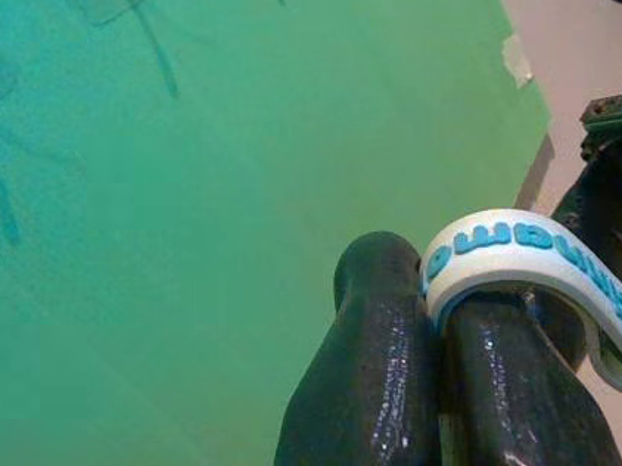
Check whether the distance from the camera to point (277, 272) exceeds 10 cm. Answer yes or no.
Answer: Yes.
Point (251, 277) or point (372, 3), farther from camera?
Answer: Point (372, 3).
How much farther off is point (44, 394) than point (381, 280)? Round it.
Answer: 16 cm.
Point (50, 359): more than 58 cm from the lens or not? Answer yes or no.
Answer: No.
